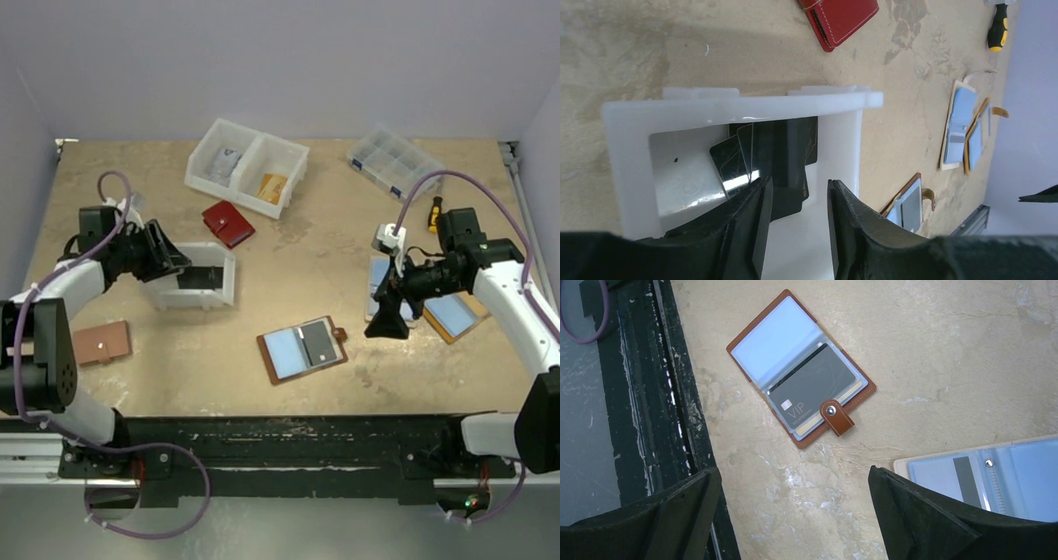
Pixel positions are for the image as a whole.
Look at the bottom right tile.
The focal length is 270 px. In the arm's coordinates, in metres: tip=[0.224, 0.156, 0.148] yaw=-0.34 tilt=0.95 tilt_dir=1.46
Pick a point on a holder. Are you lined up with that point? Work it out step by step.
Holder: at (800, 370)
Spot straight below the gripper: (837, 452)
Offset right in the picture ~ -0.038 m
Offset up in the picture ~ 0.089 m
Picture right, in the arm's axes = (cos(yaw), sin(yaw)) = (cos(-0.34), sin(-0.34)) = (0.943, -0.333)
Picture up, in the arm's axes = (-sin(yaw), cos(yaw)) = (0.333, 0.943)
Move = offset right * picture right + offset up * picture up = -0.038 * (0.943, -0.333) + 0.089 * (0.333, 0.943) = (-0.006, 0.097) m
Goal = tip + move = (0.224, 0.156) + (-0.006, 0.097) = (0.218, 0.253) m
Distance to move = sqrt((-0.006)**2 + 0.097**2) = 0.097 m
Lined up (within 0.02 m)? 0.097 >= 0.02, so no
